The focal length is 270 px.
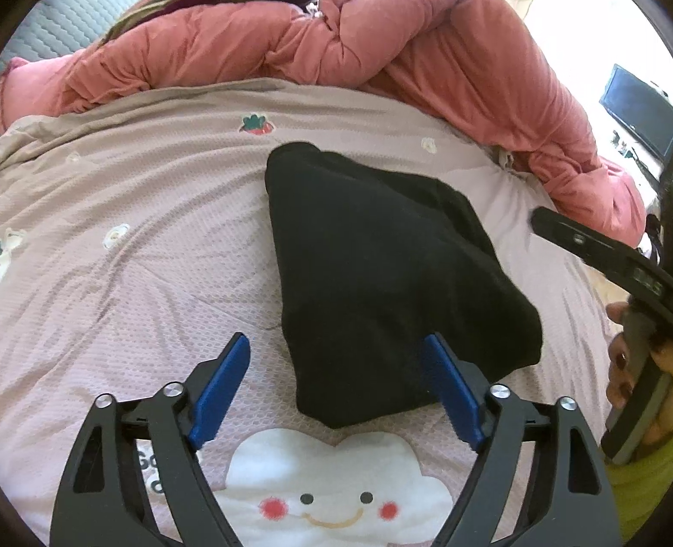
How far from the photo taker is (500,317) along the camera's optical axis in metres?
0.152

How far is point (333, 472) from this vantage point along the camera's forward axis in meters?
0.120

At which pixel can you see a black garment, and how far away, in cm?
(370, 261), 14.2 cm

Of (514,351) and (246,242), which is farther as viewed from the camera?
(246,242)

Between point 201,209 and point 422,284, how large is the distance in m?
0.202

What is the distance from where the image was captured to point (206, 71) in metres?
0.309

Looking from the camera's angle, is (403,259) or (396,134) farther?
(396,134)

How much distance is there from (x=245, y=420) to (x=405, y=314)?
0.108 m

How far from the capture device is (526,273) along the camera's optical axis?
0.273 m

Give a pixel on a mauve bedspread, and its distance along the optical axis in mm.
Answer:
[142, 253], 184 mm

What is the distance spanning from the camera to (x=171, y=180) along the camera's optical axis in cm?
23.2

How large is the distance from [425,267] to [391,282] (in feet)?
0.085

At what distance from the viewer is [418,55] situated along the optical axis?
383 mm

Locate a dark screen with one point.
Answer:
[638, 110]

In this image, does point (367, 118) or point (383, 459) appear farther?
point (367, 118)

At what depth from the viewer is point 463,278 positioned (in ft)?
0.502

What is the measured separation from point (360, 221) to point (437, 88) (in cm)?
46.4

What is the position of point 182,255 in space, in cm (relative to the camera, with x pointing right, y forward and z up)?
(-12.7, 19.3, 1.5)

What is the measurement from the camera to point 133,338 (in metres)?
0.141

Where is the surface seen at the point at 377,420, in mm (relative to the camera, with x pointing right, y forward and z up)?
(25, 144, -90)
